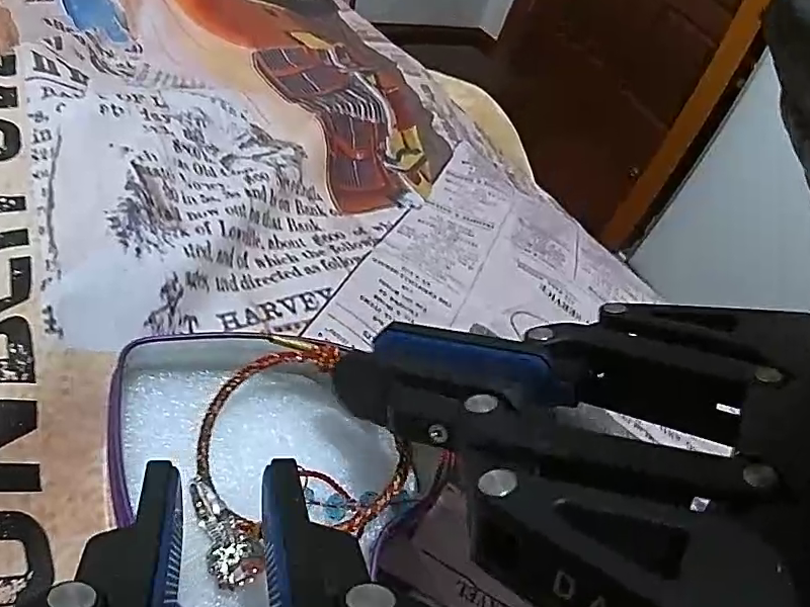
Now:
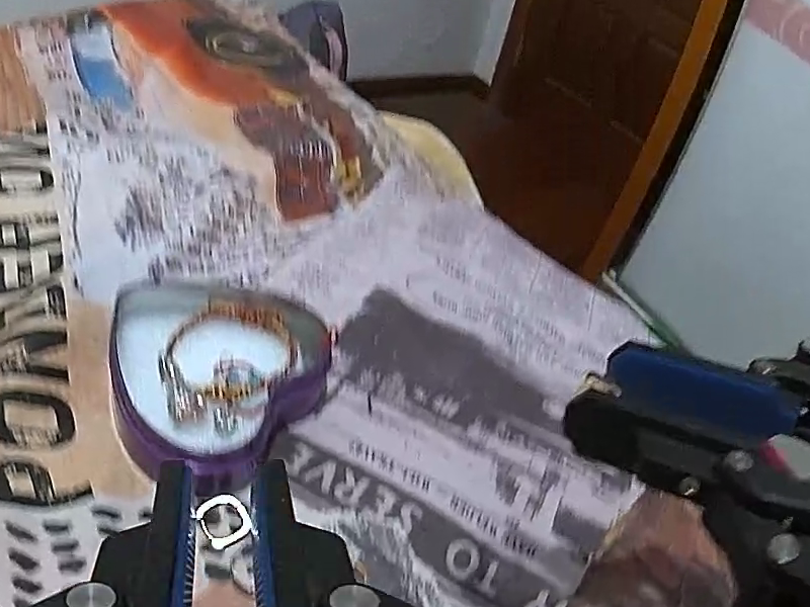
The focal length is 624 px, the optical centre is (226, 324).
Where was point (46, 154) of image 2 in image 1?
[11, 101]
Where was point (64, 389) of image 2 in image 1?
[34, 502]
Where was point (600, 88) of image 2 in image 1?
[614, 57]
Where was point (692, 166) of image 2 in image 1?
[719, 154]
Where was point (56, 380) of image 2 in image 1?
[22, 490]
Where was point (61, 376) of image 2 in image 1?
[29, 481]
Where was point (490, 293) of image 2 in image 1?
hidden
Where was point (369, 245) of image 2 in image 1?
[454, 257]
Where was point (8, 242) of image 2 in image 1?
out of view
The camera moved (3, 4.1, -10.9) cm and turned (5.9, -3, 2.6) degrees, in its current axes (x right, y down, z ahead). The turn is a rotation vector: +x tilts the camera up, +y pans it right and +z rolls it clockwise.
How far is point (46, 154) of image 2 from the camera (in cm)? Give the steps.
Same point in image 1: (11, 101)
Lens distortion: too large to triangulate
Depth ~ 37.7 cm
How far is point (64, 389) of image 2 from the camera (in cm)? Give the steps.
Same point in image 1: (34, 502)
Lens distortion: too large to triangulate
Depth ~ 27.0 cm
